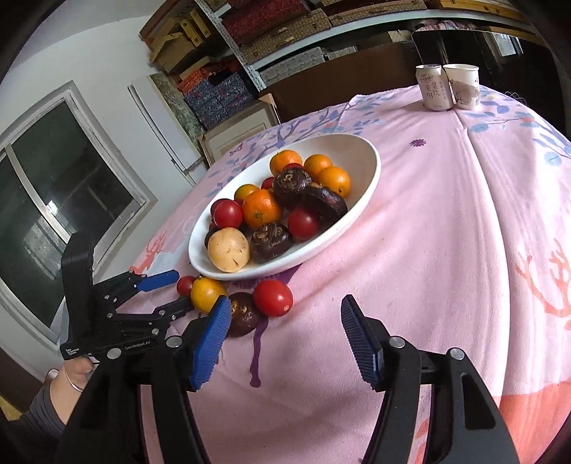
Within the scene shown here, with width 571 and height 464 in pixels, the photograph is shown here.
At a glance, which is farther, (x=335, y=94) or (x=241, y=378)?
(x=335, y=94)

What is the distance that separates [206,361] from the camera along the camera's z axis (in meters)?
0.076

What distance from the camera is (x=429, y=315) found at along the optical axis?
11.4cm

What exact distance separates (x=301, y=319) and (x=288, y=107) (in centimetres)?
127.4

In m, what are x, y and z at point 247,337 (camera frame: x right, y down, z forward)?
(-0.033, 0.078, 0.171)

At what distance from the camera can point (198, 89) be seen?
48.20 inches

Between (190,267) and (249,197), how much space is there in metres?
0.145

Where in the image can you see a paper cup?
[464, 86]

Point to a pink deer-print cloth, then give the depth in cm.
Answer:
(446, 214), 15.4 cm

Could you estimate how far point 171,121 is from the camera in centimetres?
124.9

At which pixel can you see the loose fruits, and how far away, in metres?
[273, 298], 0.160 metres

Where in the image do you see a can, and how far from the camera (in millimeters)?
(433,87), 256 millimeters

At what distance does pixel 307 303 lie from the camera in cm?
16.7

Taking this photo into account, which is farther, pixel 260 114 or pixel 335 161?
pixel 260 114

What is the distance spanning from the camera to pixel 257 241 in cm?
20.5

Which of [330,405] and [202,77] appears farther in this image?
[202,77]

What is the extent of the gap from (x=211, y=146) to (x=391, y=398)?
1.647 meters

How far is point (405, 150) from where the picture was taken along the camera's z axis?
0.245 m

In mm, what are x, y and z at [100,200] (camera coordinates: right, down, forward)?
(-1178, -272, 996)

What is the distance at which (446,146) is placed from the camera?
0.208 meters

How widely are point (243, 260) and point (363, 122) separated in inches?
14.13
